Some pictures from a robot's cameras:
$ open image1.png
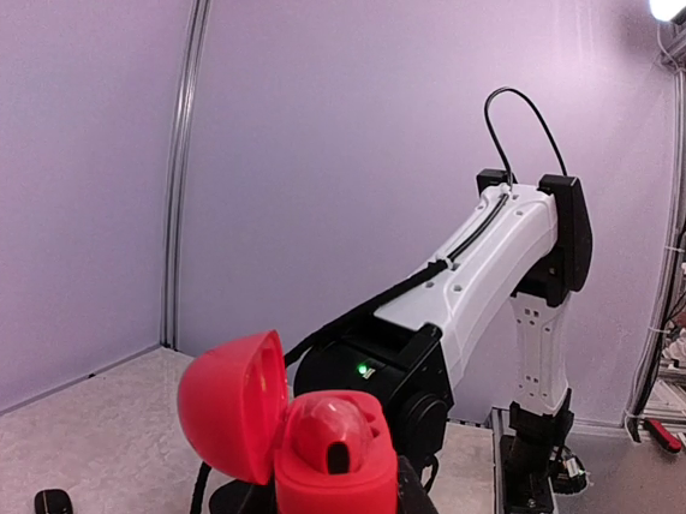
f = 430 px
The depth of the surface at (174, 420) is 59.5 centimetres.
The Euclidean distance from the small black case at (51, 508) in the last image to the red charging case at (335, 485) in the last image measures 46.6 centimetres.
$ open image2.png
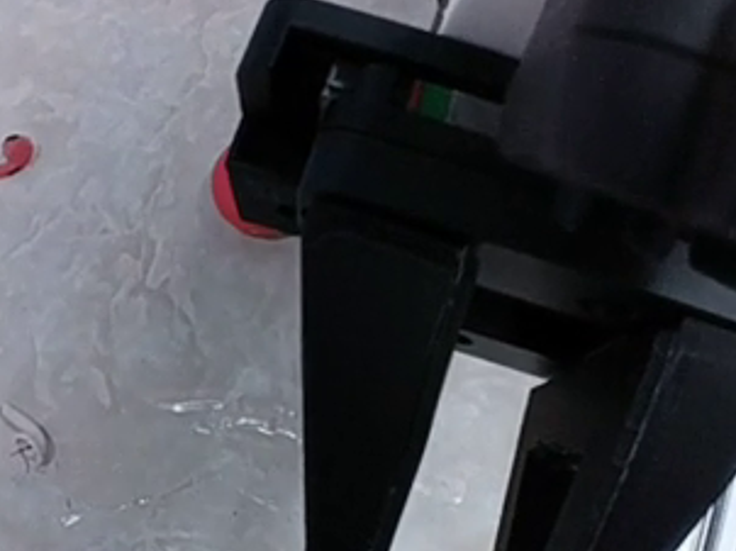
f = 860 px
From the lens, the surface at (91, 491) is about 33.2 centimetres away.
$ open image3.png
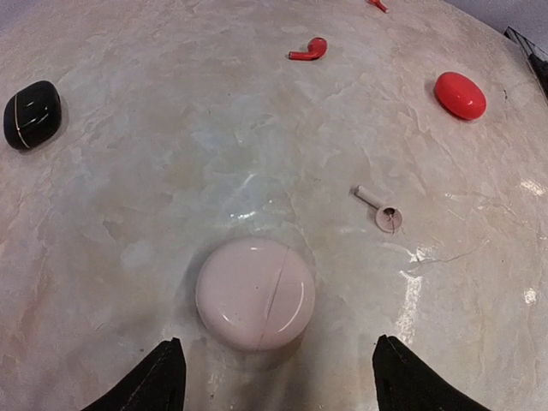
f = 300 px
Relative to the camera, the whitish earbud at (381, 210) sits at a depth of 16.1 centimetres.
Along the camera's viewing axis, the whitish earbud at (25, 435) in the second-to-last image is 34.3 centimetres out.
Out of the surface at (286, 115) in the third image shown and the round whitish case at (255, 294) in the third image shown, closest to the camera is the round whitish case at (255, 294) in the third image shown.
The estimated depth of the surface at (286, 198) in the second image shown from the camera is 13.3 centimetres.
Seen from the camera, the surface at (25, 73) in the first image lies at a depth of 48.5 centimetres.
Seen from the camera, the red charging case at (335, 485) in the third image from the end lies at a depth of 5.9 centimetres.
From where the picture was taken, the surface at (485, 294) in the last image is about 14.4 centimetres away.
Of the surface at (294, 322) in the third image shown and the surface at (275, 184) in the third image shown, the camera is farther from the surface at (275, 184) in the third image shown.
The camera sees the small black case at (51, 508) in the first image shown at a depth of 31.9 centimetres.
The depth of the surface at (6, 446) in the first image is 41.3 centimetres.
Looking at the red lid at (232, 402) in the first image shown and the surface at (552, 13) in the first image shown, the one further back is the surface at (552, 13) in the first image shown.
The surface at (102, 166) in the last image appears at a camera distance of 15.5 centimetres.
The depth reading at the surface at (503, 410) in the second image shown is 34.0 centimetres.
